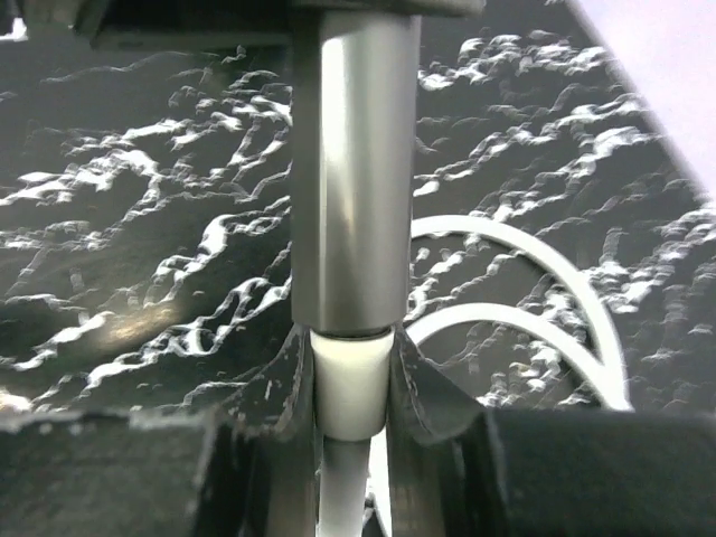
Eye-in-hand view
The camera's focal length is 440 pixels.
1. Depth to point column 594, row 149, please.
Approximately 19.1in
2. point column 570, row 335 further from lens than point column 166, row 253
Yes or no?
Yes
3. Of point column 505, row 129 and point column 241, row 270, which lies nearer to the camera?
Point column 241, row 270
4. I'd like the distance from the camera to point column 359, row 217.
Approximately 4.0in
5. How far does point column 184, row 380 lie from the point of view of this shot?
Approximately 11.6in
